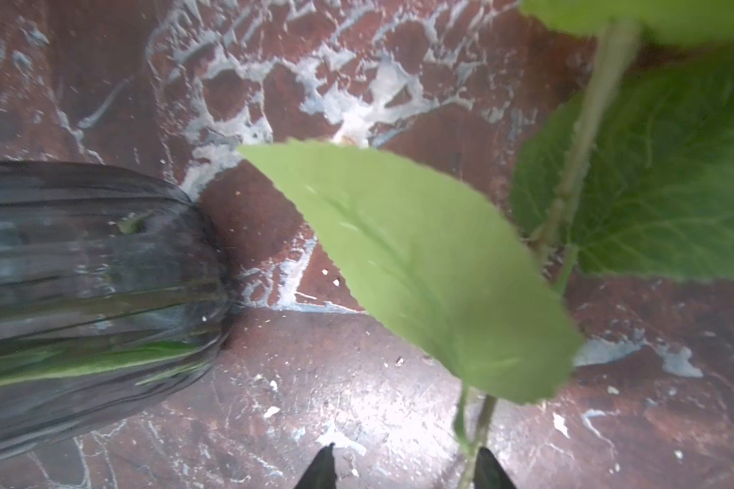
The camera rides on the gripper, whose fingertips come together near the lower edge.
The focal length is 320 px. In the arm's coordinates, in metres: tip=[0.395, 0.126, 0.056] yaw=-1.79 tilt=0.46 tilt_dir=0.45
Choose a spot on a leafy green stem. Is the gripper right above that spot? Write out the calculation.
Leafy green stem: pixel (488, 408)
Going straight down, the gripper lands at: (434, 400)
Gap right in the image ≈ 0.023 m
Gap up in the image ≈ 0.000 m
Image right, in the arm's axes = (cos(yaw), sin(yaw)) = (cos(-1.79), sin(-1.79)) = (-0.217, -0.976)
Image up, in the arm's axes = (-sin(yaw), cos(yaw)) = (0.976, -0.217)
Move = gap right × image right + gap up × image up = 0.023 × (-0.217, -0.976) + 0.000 × (0.976, -0.217) = (-0.005, -0.022) m
Target = tip + move = (0.395, 0.126) + (-0.005, -0.022) = (0.390, 0.104) m
Distance to move = √((-0.005)² + (-0.022)²) = 0.023 m
Lined up (within 0.02 m)? 0.023 ≥ 0.02, so no
